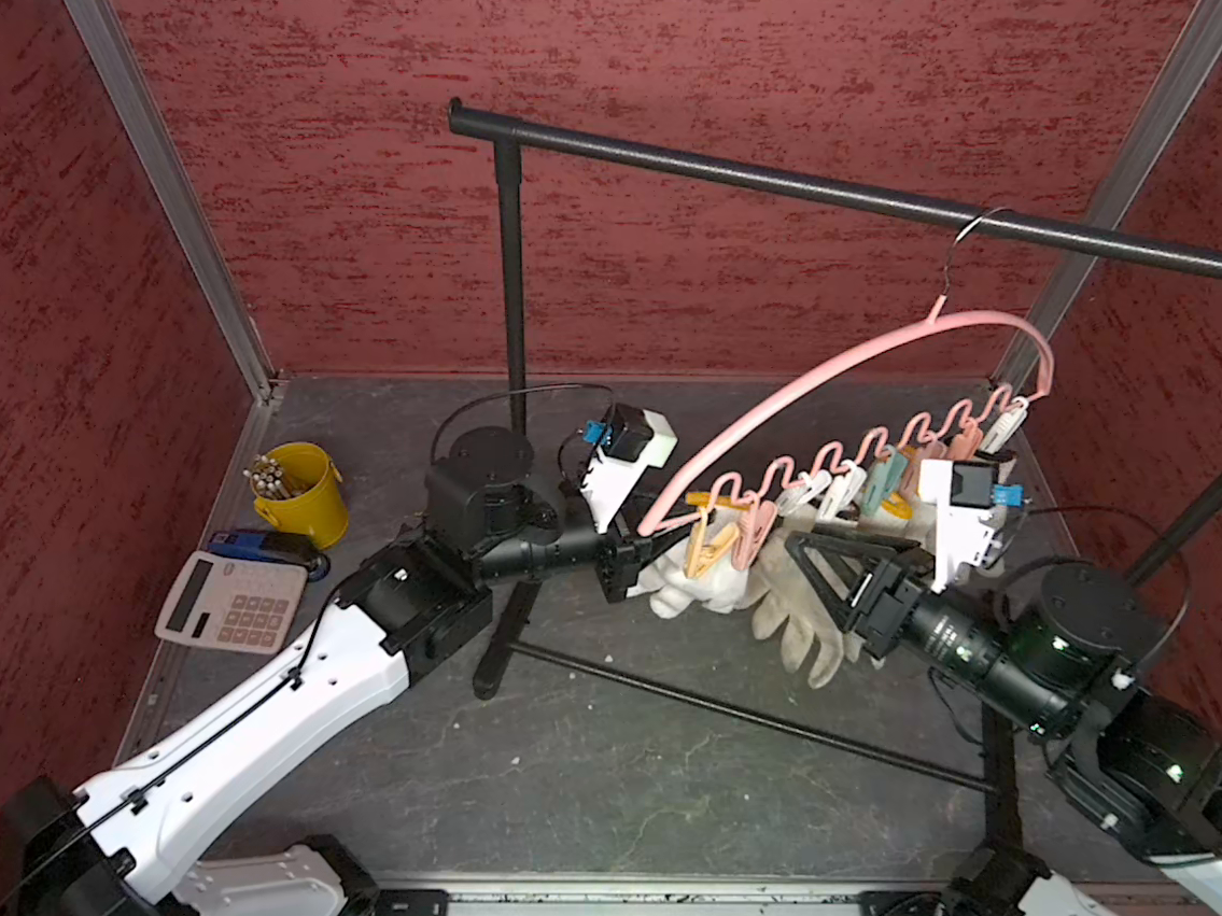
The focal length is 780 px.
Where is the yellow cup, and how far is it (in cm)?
(300, 491), 94.8 cm
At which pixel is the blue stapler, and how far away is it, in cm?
(292, 550), 97.5 cm
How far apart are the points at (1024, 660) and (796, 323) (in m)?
0.775
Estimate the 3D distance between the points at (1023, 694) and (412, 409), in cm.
92.8
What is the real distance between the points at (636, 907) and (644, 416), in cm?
53.3
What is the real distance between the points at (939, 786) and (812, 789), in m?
0.138
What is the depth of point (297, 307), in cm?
116.4
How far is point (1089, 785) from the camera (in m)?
0.453
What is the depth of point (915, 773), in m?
0.847
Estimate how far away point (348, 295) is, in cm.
114.0
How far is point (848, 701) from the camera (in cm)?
91.1
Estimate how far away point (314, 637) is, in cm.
49.0
